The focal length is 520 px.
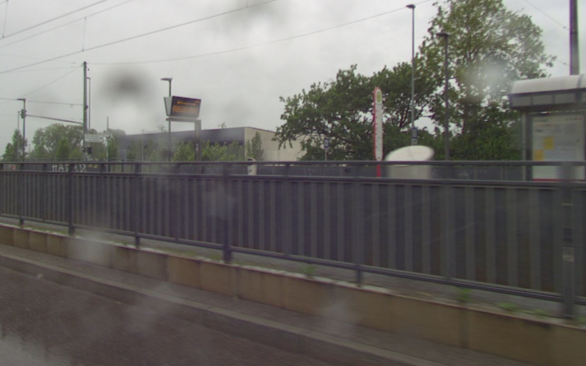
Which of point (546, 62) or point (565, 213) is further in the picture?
point (546, 62)

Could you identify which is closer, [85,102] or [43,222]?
[43,222]

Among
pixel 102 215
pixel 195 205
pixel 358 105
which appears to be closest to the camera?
pixel 195 205

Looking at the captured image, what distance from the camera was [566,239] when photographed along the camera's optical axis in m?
3.53

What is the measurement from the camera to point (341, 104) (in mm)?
34753

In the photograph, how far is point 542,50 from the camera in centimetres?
2828

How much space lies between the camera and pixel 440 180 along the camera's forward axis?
53.1ft

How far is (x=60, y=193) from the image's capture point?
22.4 feet

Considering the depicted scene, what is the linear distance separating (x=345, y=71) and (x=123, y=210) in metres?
30.8

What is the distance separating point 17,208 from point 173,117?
13264 millimetres

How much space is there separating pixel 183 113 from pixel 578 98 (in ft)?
44.0

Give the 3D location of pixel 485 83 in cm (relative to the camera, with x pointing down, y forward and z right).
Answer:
(-497, 2790, 962)

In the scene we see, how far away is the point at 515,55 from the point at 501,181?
16.3 metres

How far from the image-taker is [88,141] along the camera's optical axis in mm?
48356

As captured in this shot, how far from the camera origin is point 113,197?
6.20 meters

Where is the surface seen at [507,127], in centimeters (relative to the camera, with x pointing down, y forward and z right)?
(-284, 2831, 1075)

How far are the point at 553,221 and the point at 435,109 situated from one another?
33616mm

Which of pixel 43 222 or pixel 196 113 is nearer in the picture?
pixel 43 222

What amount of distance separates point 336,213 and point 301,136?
111ft

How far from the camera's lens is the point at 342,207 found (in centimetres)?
442

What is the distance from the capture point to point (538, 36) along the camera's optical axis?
93.6 feet

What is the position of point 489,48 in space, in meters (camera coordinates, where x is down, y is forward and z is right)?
(-6.73, 28.02, 9.93)

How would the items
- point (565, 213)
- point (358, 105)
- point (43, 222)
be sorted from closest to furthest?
point (565, 213) → point (43, 222) → point (358, 105)
